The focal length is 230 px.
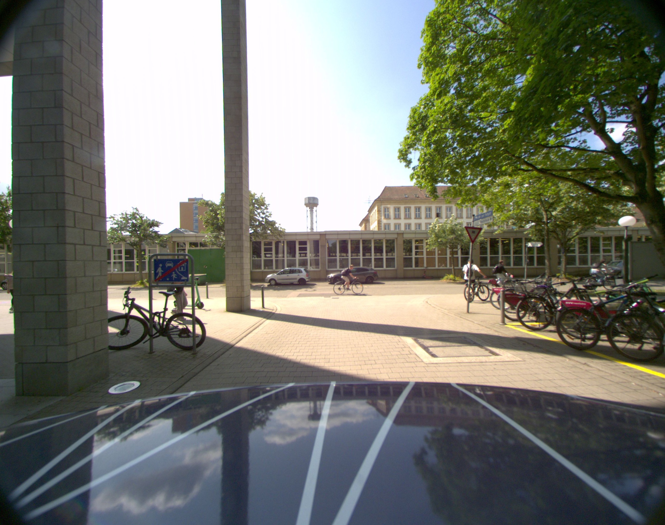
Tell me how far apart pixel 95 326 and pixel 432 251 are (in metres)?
20.4

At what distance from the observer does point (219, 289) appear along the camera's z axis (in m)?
18.2

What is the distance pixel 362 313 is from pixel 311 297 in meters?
5.23

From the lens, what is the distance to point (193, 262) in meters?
24.2

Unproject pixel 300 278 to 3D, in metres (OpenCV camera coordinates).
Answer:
(-2.82, 1.13, 19.51)

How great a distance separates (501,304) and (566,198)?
9.54 metres

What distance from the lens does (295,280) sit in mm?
19524

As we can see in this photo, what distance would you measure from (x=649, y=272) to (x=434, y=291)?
28.6 feet

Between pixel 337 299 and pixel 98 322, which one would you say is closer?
pixel 98 322

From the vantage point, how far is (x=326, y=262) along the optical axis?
23.2 m

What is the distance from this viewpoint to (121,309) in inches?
156

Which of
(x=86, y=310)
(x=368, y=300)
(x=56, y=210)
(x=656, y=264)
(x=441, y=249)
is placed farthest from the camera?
(x=441, y=249)

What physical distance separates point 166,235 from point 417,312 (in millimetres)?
24935

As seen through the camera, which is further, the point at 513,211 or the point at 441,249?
the point at 441,249

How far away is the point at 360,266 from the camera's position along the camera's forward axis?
23813 millimetres

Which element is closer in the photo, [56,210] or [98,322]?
[56,210]

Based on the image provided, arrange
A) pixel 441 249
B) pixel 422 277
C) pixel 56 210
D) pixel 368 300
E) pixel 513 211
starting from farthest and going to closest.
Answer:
pixel 422 277 → pixel 441 249 → pixel 513 211 → pixel 368 300 → pixel 56 210

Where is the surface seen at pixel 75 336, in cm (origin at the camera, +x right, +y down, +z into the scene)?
(-318, 88, 287)

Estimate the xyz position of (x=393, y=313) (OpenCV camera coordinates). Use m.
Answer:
(2.14, 1.72, 8.32)

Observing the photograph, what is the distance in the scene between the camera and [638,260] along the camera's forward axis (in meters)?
7.45

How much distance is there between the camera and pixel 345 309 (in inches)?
382

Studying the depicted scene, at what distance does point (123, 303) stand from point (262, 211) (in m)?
18.1

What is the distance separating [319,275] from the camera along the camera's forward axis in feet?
77.4
